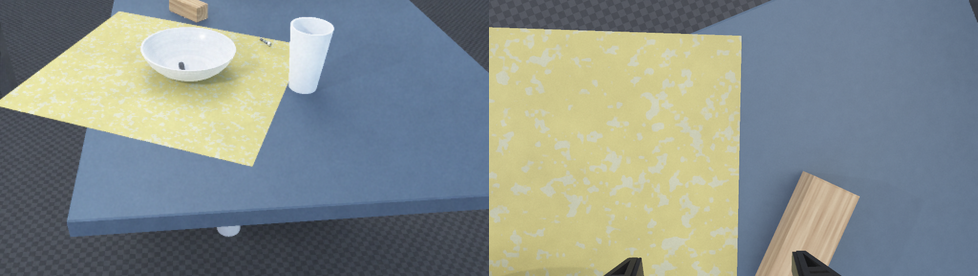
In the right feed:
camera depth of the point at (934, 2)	11.3 inches
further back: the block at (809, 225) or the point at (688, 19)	The point at (688, 19)
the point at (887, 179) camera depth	11.3 inches
